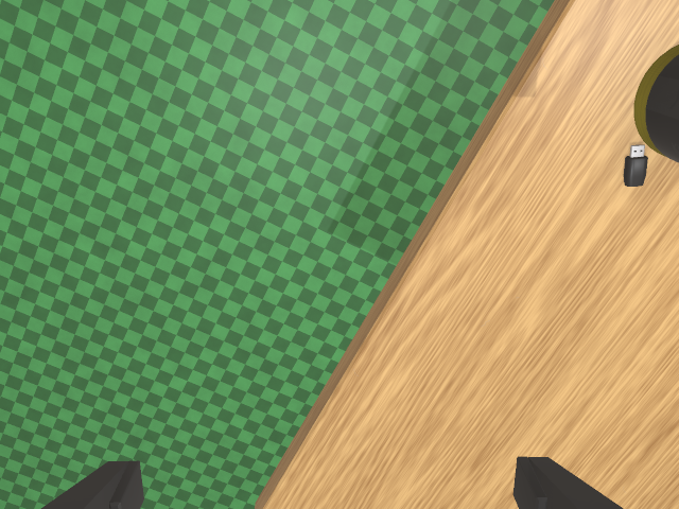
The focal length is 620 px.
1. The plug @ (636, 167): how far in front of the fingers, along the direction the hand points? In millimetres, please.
The along-axis distance from the fingertips to the plug @ (636, 167) works out to 245 millimetres.
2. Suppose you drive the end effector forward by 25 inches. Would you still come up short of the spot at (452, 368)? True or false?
False
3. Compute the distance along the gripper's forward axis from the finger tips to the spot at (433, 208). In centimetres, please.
Only counting the approach direction, the spot at (433, 208) is forward of the fingertip plane by 27.9 centimetres.
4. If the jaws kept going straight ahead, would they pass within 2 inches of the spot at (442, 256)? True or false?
False
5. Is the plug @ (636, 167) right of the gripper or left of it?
To bring the tool in line with the plug @ (636, 167), nudge it right.
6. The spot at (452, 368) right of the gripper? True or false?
True
